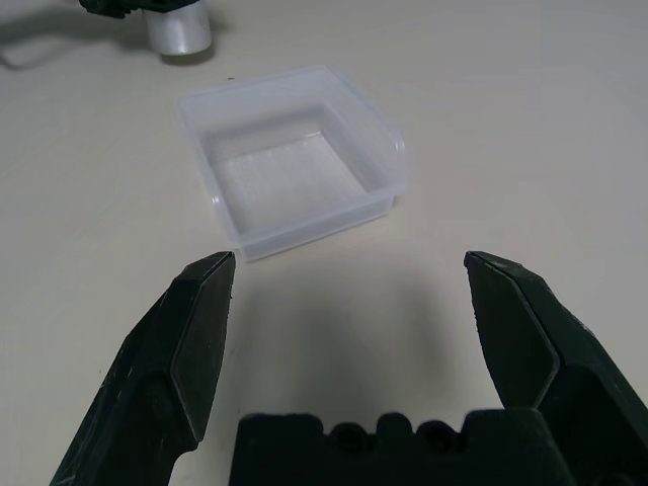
Q: Has the point at (529,297) got more than 170 mm of space between it and the camera?
A: No
Q: Estimate how far from the lens the point at (587,376) is. (in mm)
A: 73 mm
Q: which is nearer, the point at (528,429) or the point at (530,359)
A: The point at (528,429)
